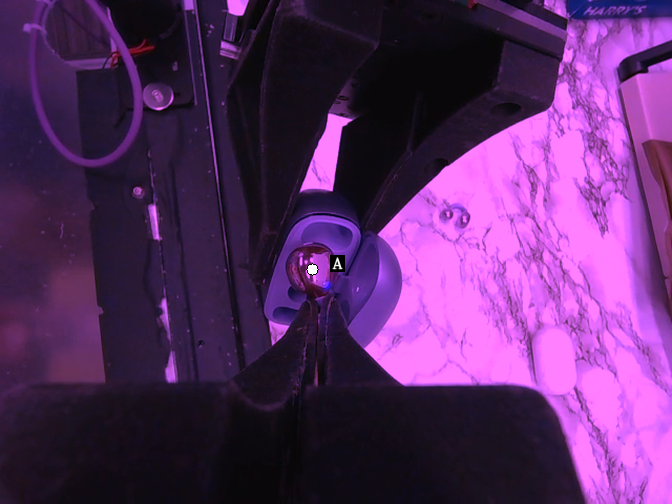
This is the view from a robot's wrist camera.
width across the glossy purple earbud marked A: 18 mm.
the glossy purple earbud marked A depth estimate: 139 mm.
